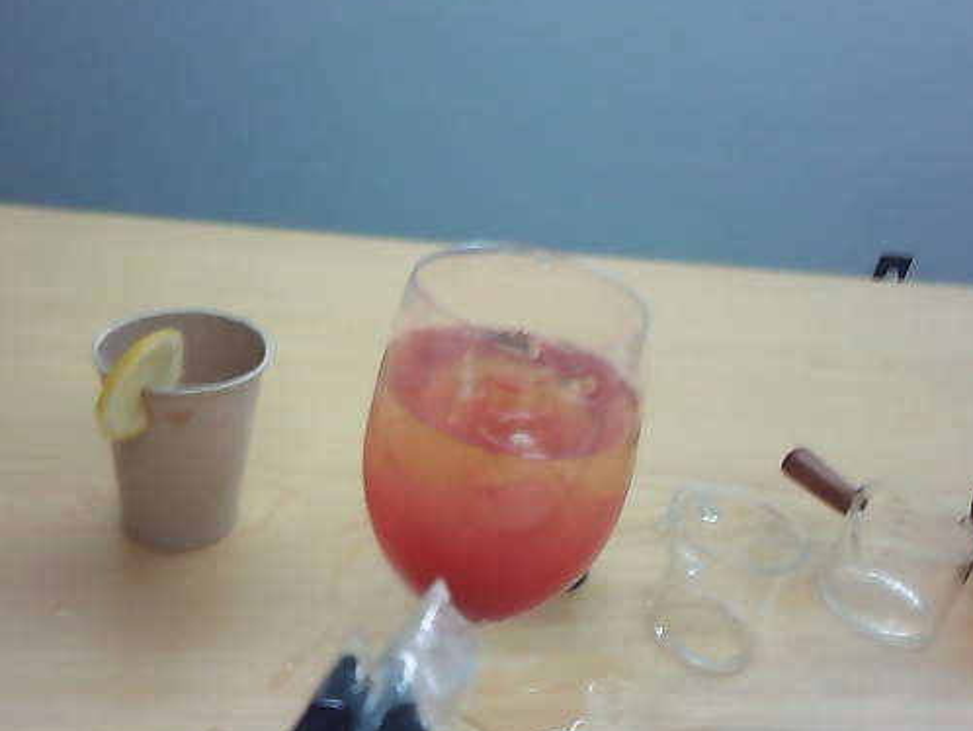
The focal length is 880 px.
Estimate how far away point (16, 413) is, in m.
0.492
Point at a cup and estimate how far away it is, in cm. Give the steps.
Location: (176, 472)
Edges: (181, 309), (181, 550)
Size in pixels = 550 - 309 = 241 px
Real size ≈ 11.3 cm
Distance from the camera = focal length · real size / size in pixels = 880 · 11.3 / 241 = 41.3 cm
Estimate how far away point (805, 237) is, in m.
2.194
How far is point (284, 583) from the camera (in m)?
0.408
